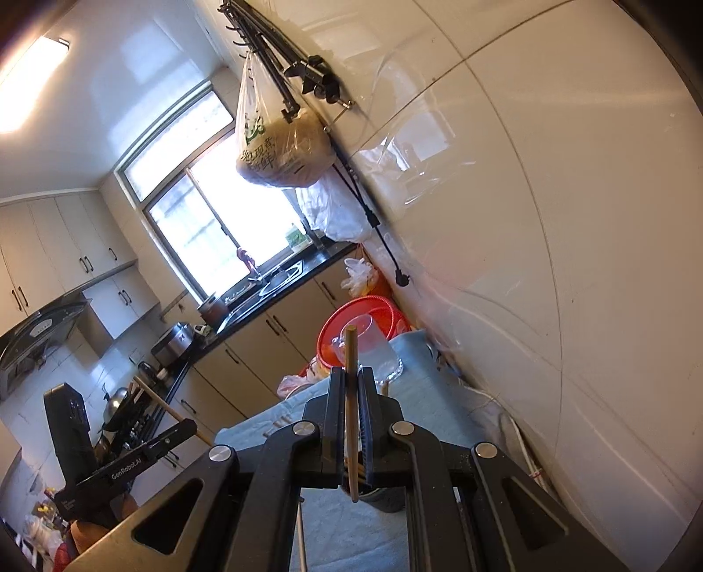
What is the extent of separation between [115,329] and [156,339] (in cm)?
73.5

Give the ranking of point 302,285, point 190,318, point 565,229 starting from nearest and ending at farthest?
point 565,229 < point 302,285 < point 190,318

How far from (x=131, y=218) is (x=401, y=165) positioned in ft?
8.105

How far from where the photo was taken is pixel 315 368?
1091 mm

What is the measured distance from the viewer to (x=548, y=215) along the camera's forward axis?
5.45 inches

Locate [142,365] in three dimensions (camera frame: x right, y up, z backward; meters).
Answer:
(-1.591, -0.474, -1.626)

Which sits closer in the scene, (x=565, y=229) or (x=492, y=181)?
(x=565, y=229)

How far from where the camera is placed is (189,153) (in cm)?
174.4

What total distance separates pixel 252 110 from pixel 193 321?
2.069m

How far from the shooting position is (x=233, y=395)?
1.813 meters

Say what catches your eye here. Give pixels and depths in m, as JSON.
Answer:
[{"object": "dark utensil cup", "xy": [389, 499], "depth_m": 0.308}]

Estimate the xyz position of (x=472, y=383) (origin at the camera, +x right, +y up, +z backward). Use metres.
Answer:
(0.387, -0.240, -0.734)

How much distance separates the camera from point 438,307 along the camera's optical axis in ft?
2.106

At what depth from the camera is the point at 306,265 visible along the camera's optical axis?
1.752 metres

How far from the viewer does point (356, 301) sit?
1.106 meters

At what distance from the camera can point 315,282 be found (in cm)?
160.5

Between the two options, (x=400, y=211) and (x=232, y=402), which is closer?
(x=400, y=211)

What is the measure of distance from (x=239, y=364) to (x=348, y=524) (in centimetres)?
157.2
